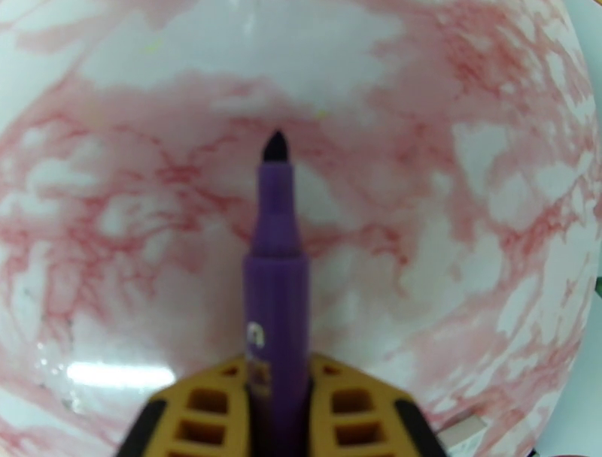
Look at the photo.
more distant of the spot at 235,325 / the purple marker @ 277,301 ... The spot at 235,325.
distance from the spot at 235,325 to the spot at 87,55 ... 4.1 in.
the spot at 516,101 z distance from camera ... 4.2 in.
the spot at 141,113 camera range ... 3.3 in.
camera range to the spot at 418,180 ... 4.0 in.
